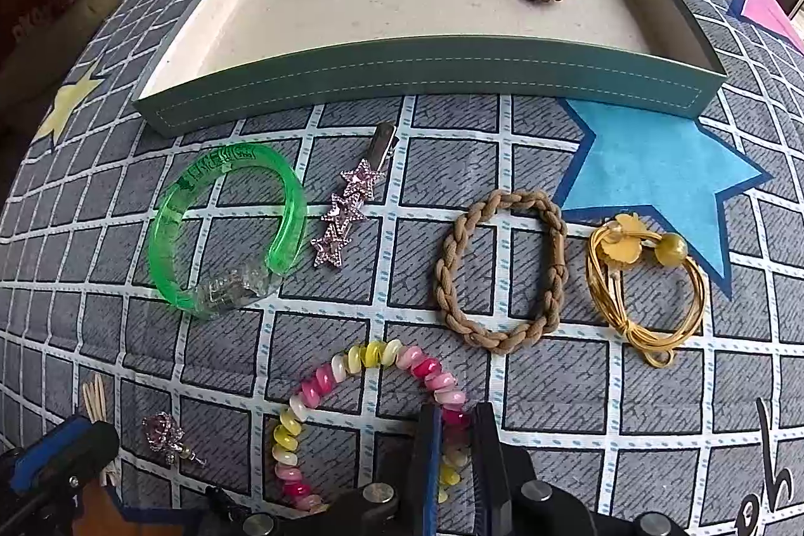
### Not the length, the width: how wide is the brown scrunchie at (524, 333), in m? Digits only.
0.046

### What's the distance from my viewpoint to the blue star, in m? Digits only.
0.143

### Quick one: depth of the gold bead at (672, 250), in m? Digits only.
0.127

